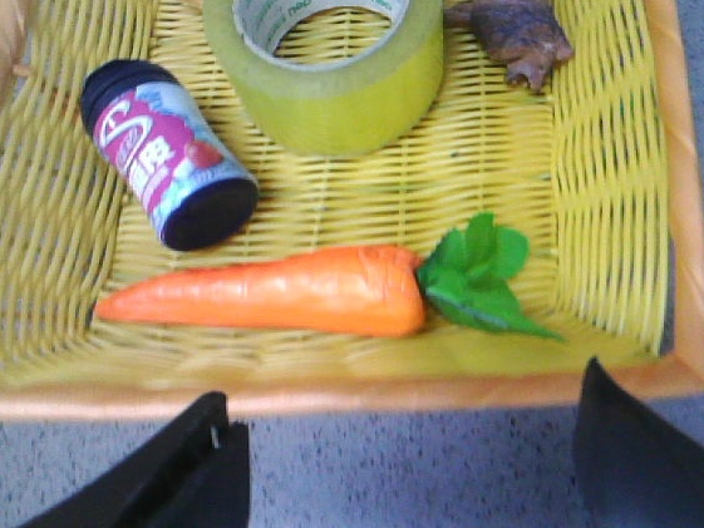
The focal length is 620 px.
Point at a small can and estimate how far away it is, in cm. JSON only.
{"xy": [167, 151], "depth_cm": 26.1}
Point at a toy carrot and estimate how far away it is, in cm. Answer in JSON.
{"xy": [267, 291], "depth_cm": 25.3}
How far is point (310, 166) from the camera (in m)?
0.311
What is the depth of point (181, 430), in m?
0.096
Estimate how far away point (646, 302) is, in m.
0.240
